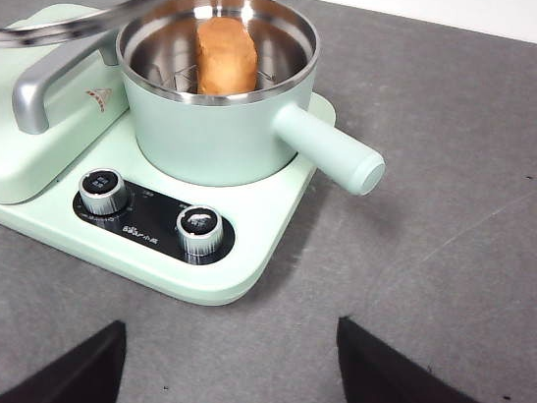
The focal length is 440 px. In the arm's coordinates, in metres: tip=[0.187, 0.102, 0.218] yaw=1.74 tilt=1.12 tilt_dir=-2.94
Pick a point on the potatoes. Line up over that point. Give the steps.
Potatoes: at (225, 54)
Spot straight below the gripper: below the image
Offset right in the image: about -0.008 m
Offset up in the image: about 0.270 m
Image right, in the arm's axes = (cos(yaw), sin(yaw)) = (cos(1.74), sin(1.74)) = (-0.168, 0.986)
Image up, in the arm's axes = (-sin(yaw), cos(yaw)) = (-0.986, -0.168)
Move = offset right * image right + offset up * image up = -0.008 * (-0.168, 0.986) + 0.270 * (-0.986, -0.168) = (-0.265, -0.053) m
Target = tip + move = (0.187, 0.102) + (-0.265, -0.053) = (-0.078, 0.049) m
Distance to move = sqrt((-0.265)^2 + (-0.053)^2) = 0.270 m
Lined up before the move (within 0.02 m)? 0.270 >= 0.02, so no
